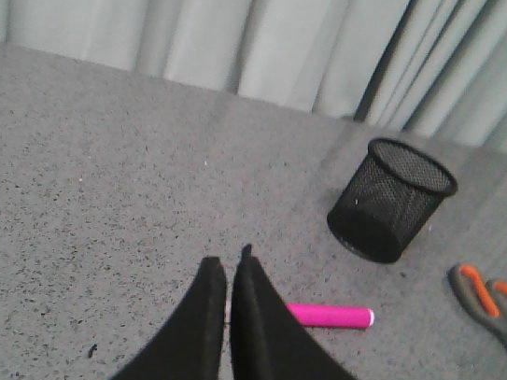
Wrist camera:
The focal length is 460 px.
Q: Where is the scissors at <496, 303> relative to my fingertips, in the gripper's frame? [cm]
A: Move the gripper 26 cm right, 21 cm down and 27 cm forward.
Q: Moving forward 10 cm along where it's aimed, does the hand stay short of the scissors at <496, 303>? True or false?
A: true
